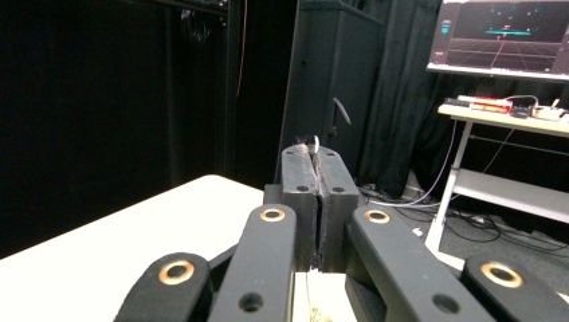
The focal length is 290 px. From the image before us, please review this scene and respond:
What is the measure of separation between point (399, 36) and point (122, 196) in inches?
69.25

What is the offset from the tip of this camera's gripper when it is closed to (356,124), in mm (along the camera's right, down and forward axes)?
(452, -241, 1735)

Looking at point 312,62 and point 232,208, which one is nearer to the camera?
point 232,208

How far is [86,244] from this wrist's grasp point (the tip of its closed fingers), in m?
0.432

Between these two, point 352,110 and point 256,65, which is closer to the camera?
point 256,65

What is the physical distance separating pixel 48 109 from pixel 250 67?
816 mm

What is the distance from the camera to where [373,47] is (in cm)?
172.8

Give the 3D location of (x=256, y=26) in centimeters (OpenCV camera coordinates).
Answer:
(-12.1, -61.4, 132.3)

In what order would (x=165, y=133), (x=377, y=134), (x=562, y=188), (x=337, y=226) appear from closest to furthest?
1. (x=337, y=226)
2. (x=165, y=133)
3. (x=562, y=188)
4. (x=377, y=134)

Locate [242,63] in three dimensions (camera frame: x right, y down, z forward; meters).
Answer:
(-0.200, -0.472, 1.413)

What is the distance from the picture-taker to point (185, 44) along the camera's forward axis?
121.6cm

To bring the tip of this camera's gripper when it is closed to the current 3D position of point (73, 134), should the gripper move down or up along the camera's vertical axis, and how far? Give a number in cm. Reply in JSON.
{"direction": "up", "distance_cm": 9.3}

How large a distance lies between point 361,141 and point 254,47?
3.367ft

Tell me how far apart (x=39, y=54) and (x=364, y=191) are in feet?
6.205

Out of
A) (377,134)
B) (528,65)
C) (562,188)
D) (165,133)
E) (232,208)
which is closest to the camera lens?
(232,208)

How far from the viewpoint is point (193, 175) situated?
57.25 inches

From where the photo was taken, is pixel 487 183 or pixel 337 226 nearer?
pixel 337 226

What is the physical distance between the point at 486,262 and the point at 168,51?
1.291 m

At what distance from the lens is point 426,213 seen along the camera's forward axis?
188.2 centimetres

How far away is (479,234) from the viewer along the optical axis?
1.713m

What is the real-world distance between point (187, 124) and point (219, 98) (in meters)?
0.207

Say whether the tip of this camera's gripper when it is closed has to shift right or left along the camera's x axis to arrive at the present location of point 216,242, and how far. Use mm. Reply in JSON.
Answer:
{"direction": "left", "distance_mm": 109}

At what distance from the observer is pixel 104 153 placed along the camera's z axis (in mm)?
1050

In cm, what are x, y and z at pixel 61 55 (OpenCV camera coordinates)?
(-66.4, -31.5, 86.3)

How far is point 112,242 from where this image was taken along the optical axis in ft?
1.379

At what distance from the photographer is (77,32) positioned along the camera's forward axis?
0.881 metres

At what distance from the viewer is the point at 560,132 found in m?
1.063
